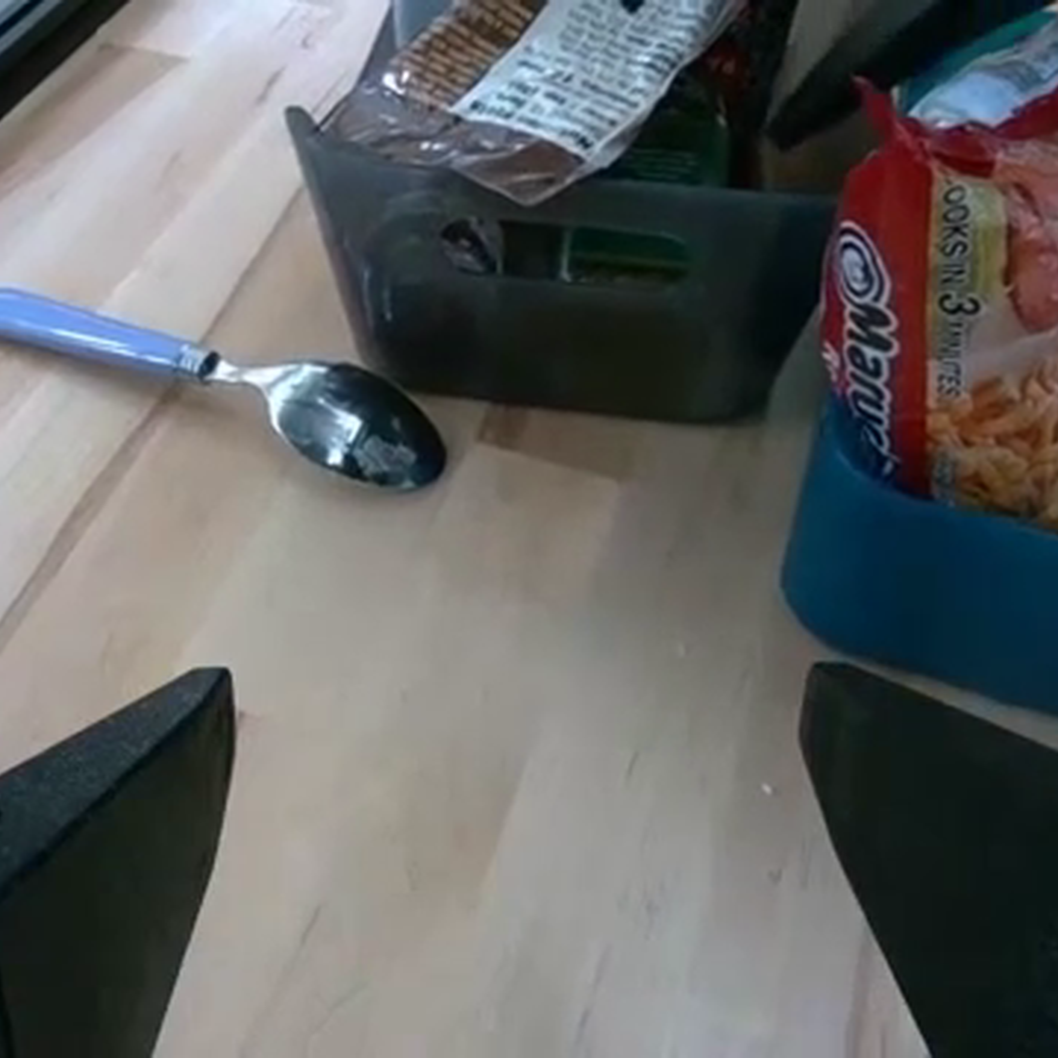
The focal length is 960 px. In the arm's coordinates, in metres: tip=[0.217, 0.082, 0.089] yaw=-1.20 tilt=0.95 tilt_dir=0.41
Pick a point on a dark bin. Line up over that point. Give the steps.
Dark bin: at (618, 345)
Going straight down, the gripper lands at: (511, 917)
Offset right in the image ≈ 0.033 m
Offset up in the image ≈ 0.131 m
Image right, in the arm's axes = (cos(yaw), sin(yaw)) = (cos(-1.20), sin(-1.20)) = (0.362, -0.932)
Image up, in the arm's axes = (-sin(yaw), cos(yaw)) = (0.932, 0.362)
Move = offset right × image right + offset up × image up = 0.033 × (0.362, -0.932) + 0.131 × (0.932, 0.362) = (0.134, 0.017) m
Target = tip + move = (0.217, 0.082) + (0.134, 0.017) = (0.351, 0.099) m
Length of the move = √(0.134² + 0.017²) = 0.135 m
Lined up to begin with (within 0.02 m)? 0.135 ≥ 0.02, so no
